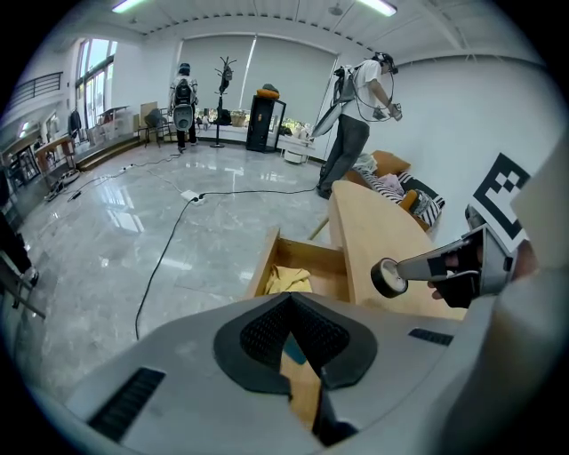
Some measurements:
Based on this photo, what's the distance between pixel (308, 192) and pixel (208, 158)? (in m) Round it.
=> 1.5 meters
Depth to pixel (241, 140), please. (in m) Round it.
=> 2.5 meters
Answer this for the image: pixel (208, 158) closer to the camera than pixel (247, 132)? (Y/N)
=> Y
